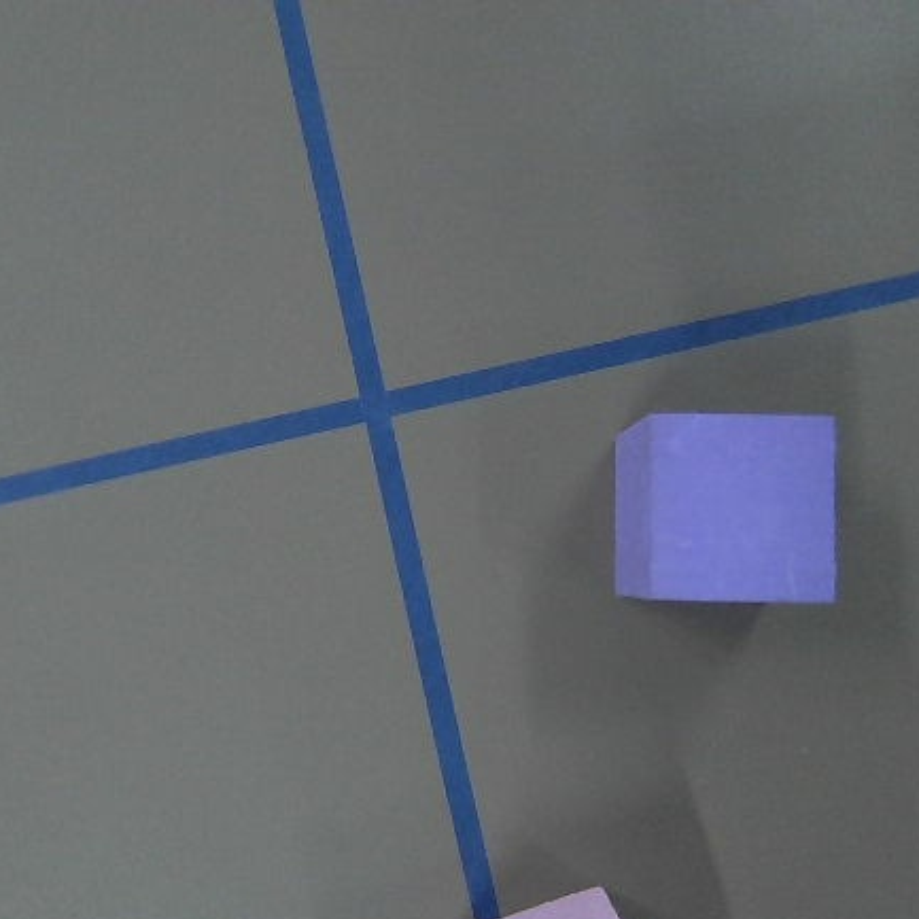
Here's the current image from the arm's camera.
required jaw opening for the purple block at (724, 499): 0.075 m.
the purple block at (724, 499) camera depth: 0.311 m.
